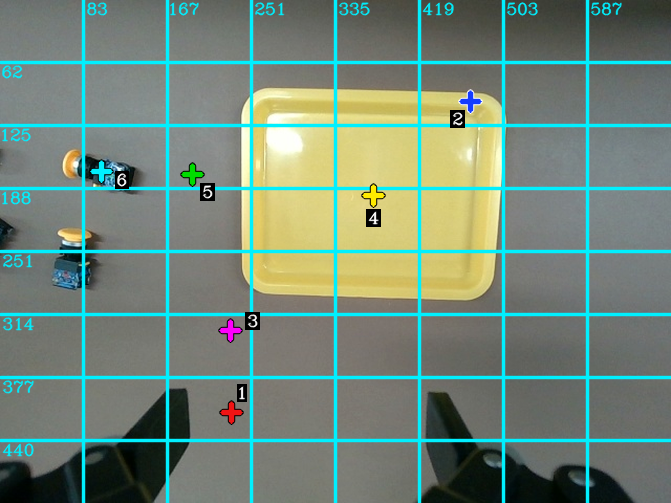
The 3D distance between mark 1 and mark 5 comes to 35 cm.
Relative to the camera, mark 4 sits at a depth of 55 cm.
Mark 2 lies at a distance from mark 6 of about 49 cm.
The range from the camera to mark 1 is 60 cm.
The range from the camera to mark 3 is 58 cm.
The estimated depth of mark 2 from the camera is 51 cm.
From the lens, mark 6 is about 53 cm away.
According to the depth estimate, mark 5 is 56 cm from the camera.
